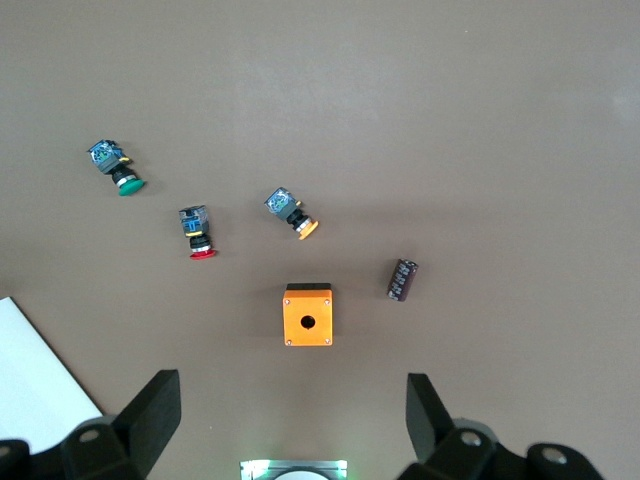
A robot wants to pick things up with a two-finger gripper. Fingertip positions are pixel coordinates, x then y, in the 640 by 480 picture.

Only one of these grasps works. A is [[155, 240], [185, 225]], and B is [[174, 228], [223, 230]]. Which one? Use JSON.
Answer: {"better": "B", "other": "finger_hits_object"}

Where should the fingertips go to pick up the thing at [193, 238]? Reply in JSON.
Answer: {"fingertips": [[183, 242], [217, 219]]}

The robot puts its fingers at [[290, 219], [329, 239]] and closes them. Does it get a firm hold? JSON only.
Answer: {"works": false, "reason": "finger_hits_object"}

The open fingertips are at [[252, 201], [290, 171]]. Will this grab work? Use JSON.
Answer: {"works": false, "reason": "slips"}

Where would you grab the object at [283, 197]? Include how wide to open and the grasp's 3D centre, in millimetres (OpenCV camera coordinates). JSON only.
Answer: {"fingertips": [[280, 224], [305, 197]], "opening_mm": 56, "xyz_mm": [-45, -46, 587]}

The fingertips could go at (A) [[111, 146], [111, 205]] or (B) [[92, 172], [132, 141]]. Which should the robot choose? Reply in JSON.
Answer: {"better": "B", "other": "finger_hits_object"}

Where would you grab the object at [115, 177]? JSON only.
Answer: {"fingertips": [[105, 177], [135, 156]]}

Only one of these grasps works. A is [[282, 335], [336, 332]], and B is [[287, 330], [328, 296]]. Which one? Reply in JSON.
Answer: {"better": "A", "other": "too_narrow"}

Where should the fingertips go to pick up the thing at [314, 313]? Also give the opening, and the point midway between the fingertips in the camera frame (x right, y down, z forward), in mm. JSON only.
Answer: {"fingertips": [[279, 313], [337, 312]], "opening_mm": 90, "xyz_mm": [-22, 111, 601]}

